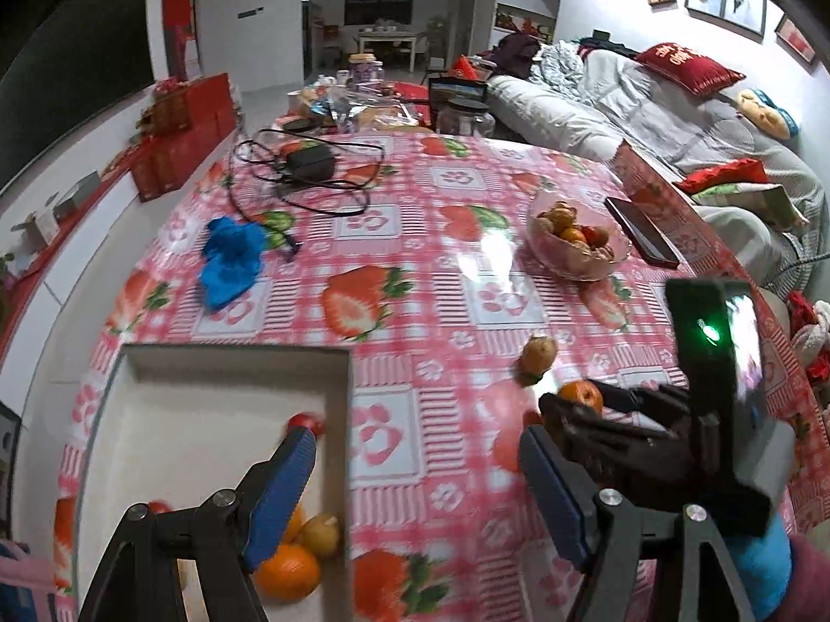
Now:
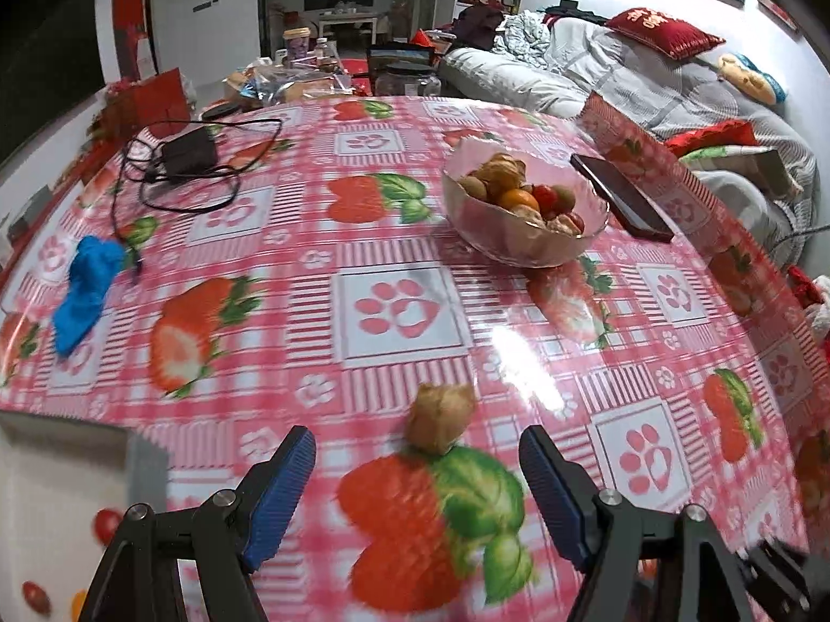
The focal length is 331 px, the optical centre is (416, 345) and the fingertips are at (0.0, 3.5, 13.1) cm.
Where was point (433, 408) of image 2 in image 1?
[538, 348]
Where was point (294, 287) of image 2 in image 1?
[435, 278]
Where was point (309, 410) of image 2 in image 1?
[460, 351]
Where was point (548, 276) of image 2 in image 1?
[590, 287]
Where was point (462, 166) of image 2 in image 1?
[537, 209]
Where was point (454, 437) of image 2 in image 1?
[546, 369]
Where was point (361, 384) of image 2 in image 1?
[489, 339]
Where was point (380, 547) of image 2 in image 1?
[509, 430]
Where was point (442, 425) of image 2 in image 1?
[543, 358]
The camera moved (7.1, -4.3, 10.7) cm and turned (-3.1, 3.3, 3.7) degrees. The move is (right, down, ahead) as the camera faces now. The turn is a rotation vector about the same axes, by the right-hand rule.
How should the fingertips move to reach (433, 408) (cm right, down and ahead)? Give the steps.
Same point in image 1: (538, 348)
Lens distortion: small
Without the rotation = (538, 348) rotated by (3.1, -3.3, -3.7) degrees = (516, 323)
Shift in y = 323 - 408 = -85 px
Pixels from centre = 323 - 345 = -22 px
Depth = (focal length * move down - pixels from centre * move ahead) / shift = (331 * (-4.3) - (-22) * 10.7) / (-85) = (-1423.3 - (-235.4)) / (-85) = -1187.9 / (-85) = 14.0 cm
Right of the camera = (x - centre x) * depth / focal length = (433 - 416) * 14.0 / 331 = 0.7 cm
Down from the camera = (y - centre y) * depth / focal length = (408 - 345) * 14.0 / 331 = 2.7 cm
Offset = (right, down, depth) - fingertips = (0.7, 2.7, 14.0) - (0.0, 3.5, 13.1) = (0.7, -0.8, 0.9) cm
Would the fingertips close on that exact spot? maybe
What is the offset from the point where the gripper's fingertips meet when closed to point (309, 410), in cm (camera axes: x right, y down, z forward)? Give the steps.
Same point in image 1: (460, 351)
Lens distortion: small
Without the rotation = (460, 351) rotated by (3.1, -3.3, -3.7) degrees = (440, 331)
Shift in x = 440 - 309 = 131 px
Pixels from centre = 440 - 416 = 24 px
Depth = (focal length * move right - pixels from centre * move ahead) / shift = (331 * 7.1 - 24 * 10.7) / 131 = (2350.1 - 256.8) / 131 = 2093.3 / 131 = 16.0 cm
Right of the camera ≈ -5.5 cm
Down from the camera ≈ 3.4 cm
Offset = (right, down, depth) - fingertips = (-5.5, 3.4, 16.0) - (0.0, 3.5, 13.1) = (-5.5, -0.1, 2.9) cm
Would the fingertips close on that exact spot? no
